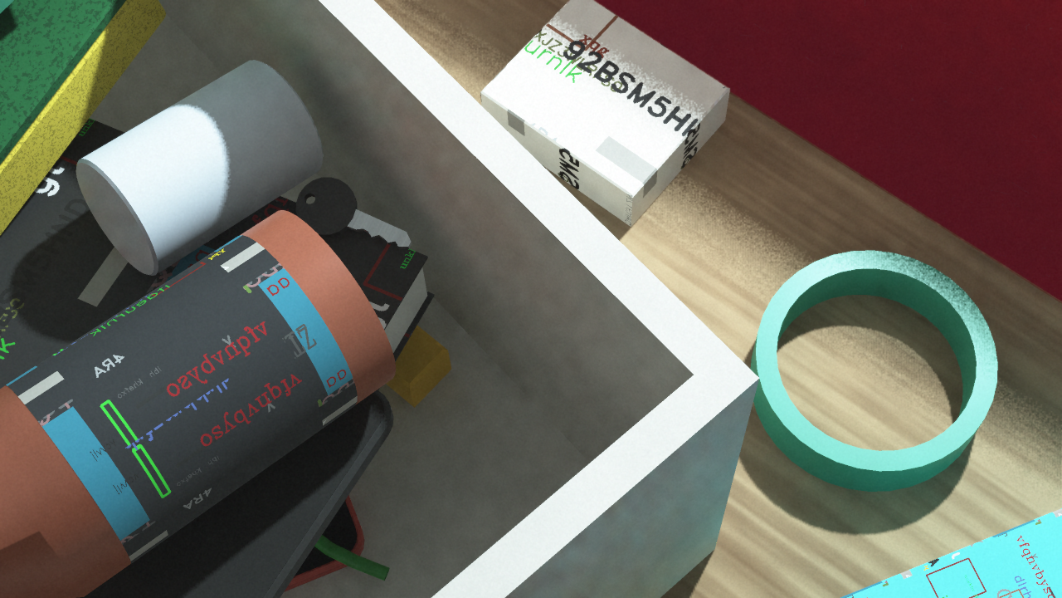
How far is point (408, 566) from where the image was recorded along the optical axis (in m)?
0.605

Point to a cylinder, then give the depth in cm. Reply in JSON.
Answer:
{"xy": [200, 166], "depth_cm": 53.9}

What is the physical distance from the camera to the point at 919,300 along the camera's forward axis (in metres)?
0.638

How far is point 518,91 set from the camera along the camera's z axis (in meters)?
0.666

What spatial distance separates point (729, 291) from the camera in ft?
2.143

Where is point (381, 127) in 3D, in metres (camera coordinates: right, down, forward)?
(-0.052, -0.059, 0.552)

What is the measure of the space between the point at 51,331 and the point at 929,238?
1.147 ft

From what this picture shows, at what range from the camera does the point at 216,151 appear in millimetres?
542

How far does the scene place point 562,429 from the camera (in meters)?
0.621

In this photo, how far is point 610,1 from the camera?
1.025 meters

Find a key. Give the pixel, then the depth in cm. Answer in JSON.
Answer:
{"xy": [342, 213], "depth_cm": 56.6}

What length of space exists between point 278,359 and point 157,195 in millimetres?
96

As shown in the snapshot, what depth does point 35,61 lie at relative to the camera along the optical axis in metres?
0.559

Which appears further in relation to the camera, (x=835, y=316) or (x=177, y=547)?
(x=835, y=316)

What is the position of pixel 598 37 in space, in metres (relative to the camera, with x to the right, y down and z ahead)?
(0.029, -0.110, 0.676)

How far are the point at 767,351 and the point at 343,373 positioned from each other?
20.0cm

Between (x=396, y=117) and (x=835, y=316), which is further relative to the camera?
(x=835, y=316)

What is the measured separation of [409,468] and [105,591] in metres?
0.153

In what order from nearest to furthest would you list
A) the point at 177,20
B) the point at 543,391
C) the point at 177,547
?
the point at 177,547, the point at 543,391, the point at 177,20
